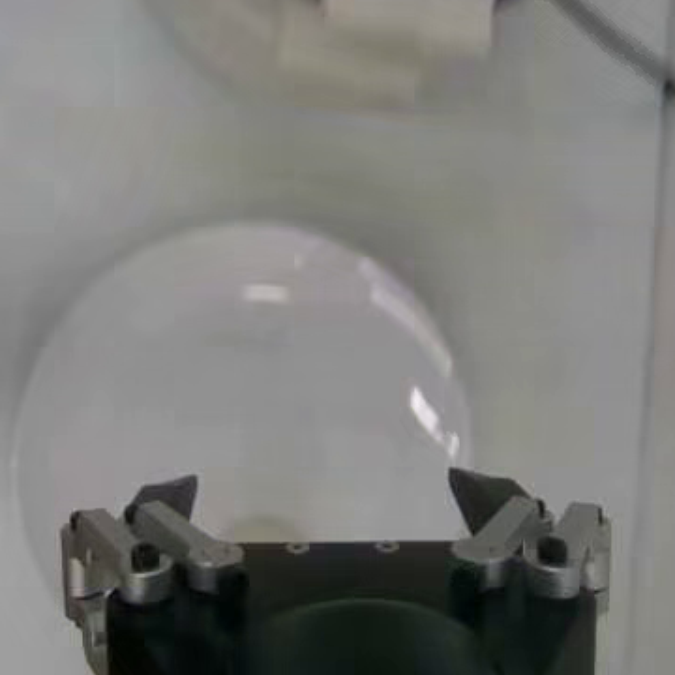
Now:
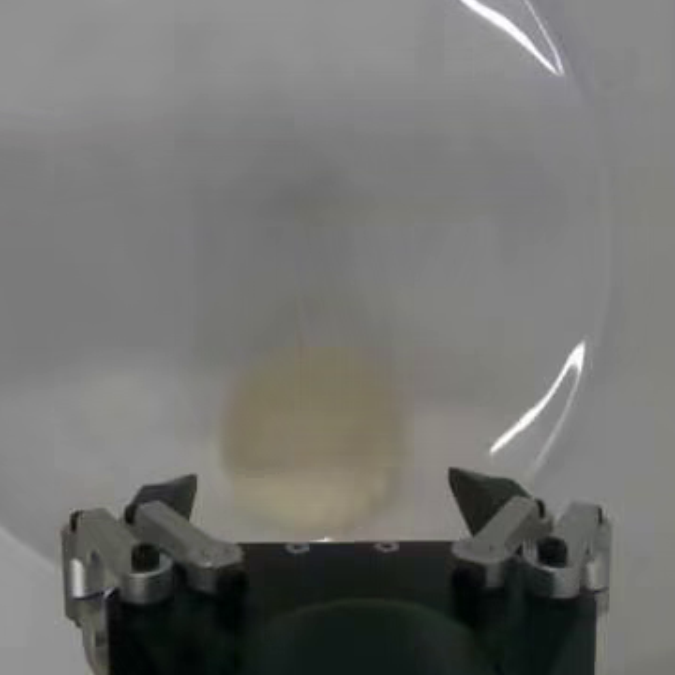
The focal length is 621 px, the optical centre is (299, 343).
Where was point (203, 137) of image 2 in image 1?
[227, 385]
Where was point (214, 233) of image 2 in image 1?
[222, 444]
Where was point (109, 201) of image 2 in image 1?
[163, 417]
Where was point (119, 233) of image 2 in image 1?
[164, 437]
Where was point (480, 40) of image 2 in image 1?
[409, 349]
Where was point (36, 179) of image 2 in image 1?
[123, 399]
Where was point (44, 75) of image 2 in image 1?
[140, 340]
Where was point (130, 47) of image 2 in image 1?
[194, 328]
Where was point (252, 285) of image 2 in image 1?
[239, 480]
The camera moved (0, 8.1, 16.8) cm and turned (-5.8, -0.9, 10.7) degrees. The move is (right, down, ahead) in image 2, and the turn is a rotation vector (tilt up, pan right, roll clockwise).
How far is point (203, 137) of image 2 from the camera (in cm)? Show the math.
Match in image 1: (227, 385)
Lens distortion: small
Corrected for the turn = (227, 385) rotated by (5.8, 0.9, -10.7) degrees = (240, 334)
Shift in y = 334 - 137 = 197 px
Pixels from centre = 334 - 343 = -9 px
Depth = (focal length * move down - pixels from centre * move ahead) / shift = (621 * 8.1 - (-9) * 16.8) / 197 = (5030.1 - (-151.2)) / 197 = 5181.3 / 197 = 26.3 cm
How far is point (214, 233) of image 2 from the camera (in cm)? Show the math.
Match in image 1: (222, 444)
Lens distortion: small
Corrected for the turn = (222, 444) rotated by (5.8, 0.9, -10.7) degrees = (247, 392)
Shift in y = 392 - 233 = 159 px
Pixels from centre = 392 - 343 = 49 px
Depth = (focal length * move down - pixels from centre * move ahead) / shift = (621 * 8.1 - 49 * 16.8) / 159 = (5030.1 - 823.2) / 159 = 4206.9 / 159 = 26.5 cm
